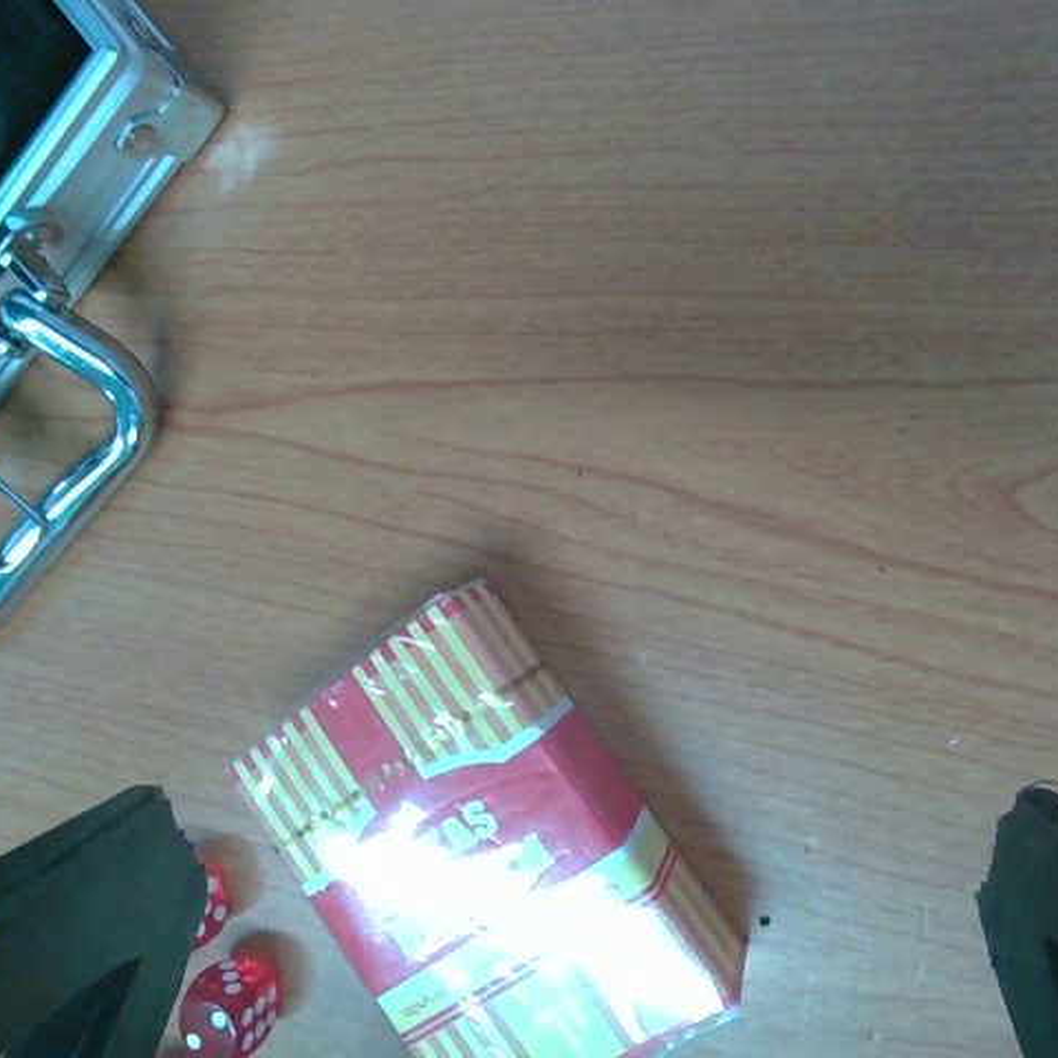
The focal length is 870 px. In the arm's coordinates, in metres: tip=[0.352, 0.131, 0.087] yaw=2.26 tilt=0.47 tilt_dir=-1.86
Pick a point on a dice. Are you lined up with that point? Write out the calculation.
Dice: pixel (230, 1008)
Where the gripper would land: (696, 679)
Error right in the image ≈ -0.099 m
Error up in the image ≈ -0.078 m
Image right, in the arm's axes = (cos(yaw), sin(yaw)) = (cos(2.26), sin(2.26)) = (-0.636, 0.772)
Image up, in the arm's axes = (-sin(yaw), cos(yaw)) = (-0.772, -0.636)
Move = error right * image right + error up * image up = -0.099 * (-0.636, 0.772) + (-0.078) * (-0.772, -0.636) = (0.123, -0.027) m
Target = tip + move = (0.352, 0.131) + (0.123, -0.027) = (0.475, 0.104) m
Distance to move = sqrt(0.123^2 + (-0.027)^2) = 0.126 m
Lined up (within 0.02 m)? 0.126 >= 0.02, so no
